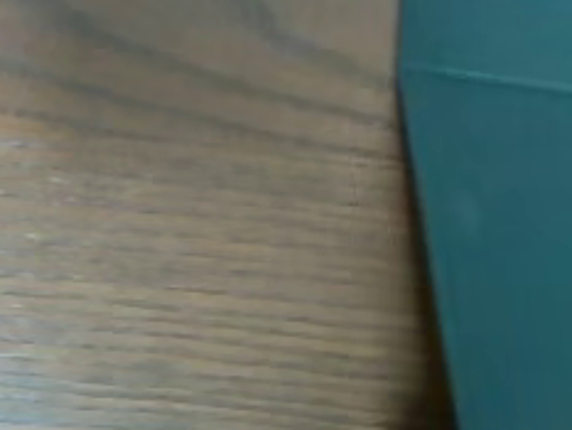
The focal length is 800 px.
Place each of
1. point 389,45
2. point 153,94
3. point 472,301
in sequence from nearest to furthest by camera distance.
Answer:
point 472,301
point 153,94
point 389,45

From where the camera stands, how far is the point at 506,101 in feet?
0.999

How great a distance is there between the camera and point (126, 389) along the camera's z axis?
0.861ft

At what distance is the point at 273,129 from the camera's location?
285 mm

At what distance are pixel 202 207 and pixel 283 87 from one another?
0.172ft

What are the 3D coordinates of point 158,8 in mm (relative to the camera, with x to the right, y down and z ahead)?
(-45, -71, 277)

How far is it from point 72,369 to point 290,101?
120 mm

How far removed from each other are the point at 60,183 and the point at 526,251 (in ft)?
0.509

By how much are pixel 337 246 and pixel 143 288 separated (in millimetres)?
71

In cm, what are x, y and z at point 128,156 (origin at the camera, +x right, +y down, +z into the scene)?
(-5.4, -2.0, 27.0)

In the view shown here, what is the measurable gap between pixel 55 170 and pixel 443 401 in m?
0.161

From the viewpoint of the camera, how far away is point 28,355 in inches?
10.01

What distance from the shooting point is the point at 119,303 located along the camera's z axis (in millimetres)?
264

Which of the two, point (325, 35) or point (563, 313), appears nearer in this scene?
point (563, 313)

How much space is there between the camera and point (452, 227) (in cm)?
26.7

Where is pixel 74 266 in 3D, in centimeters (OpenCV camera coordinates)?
(-7.1, 1.7, 26.1)

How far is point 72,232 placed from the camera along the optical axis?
0.860ft

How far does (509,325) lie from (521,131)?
0.266 feet

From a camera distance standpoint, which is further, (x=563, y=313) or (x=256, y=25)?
(x=256, y=25)

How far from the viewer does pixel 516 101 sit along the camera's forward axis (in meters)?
0.306

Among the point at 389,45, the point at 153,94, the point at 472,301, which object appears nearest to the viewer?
the point at 472,301

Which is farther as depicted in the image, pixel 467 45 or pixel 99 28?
pixel 467 45

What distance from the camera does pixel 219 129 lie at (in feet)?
0.917
